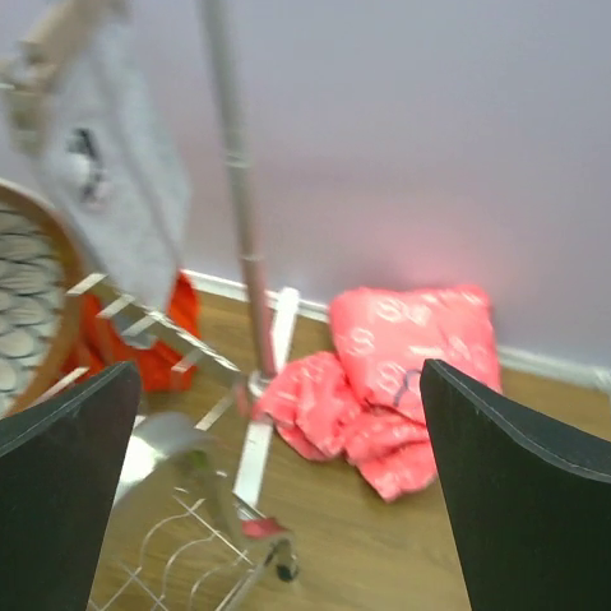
I need to line up with the orange cloth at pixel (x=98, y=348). How far sideways? Tell me briefly.
Answer:
My estimate is 18.1 cm to the left.
How far away along the pointing direction is the orange cloth from the gripper fingertips? Tell me briefly.
Answer:
19.6 cm forward.
